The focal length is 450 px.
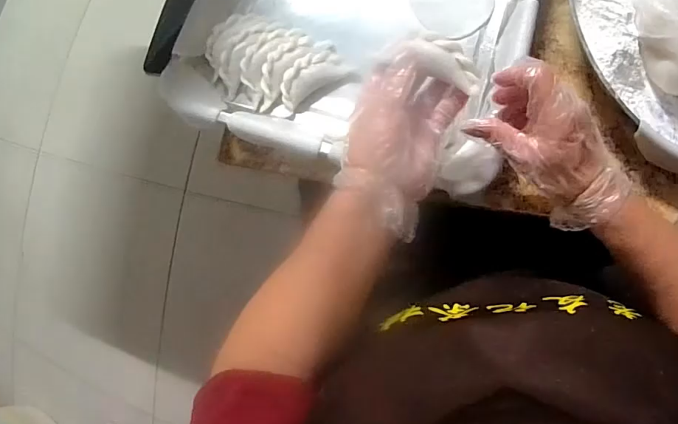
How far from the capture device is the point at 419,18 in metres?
0.50

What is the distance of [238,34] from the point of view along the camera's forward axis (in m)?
0.51

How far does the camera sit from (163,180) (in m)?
1.08

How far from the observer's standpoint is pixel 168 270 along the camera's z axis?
1060mm

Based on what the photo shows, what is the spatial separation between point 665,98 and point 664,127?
0.127 ft

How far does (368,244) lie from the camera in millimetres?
344

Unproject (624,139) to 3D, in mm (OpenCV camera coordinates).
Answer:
(325, -75, 440)

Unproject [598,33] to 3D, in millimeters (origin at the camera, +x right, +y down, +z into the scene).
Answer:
(293, -197, 423)

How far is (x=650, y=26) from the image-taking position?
1.291 feet

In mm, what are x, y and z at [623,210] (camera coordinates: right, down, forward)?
(227, 5, 314)

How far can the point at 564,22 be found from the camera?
1.500ft

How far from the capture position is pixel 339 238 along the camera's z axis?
352 millimetres

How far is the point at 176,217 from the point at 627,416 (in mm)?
1035

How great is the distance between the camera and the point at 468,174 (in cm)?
42.4
